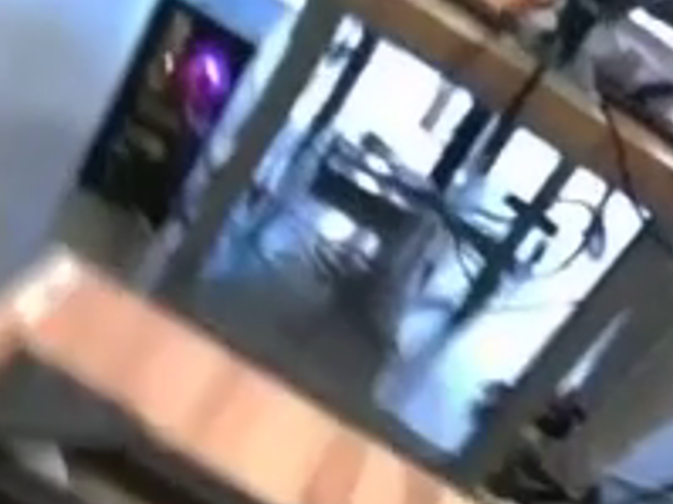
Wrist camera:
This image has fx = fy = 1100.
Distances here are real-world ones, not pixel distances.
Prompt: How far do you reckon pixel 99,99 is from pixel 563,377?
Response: 1.67 m

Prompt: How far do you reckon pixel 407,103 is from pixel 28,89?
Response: 1.05 m

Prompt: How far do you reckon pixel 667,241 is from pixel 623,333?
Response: 0.70 m

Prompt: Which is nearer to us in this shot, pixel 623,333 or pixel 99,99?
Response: pixel 623,333

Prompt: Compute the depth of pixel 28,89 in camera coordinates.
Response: 2.75 m

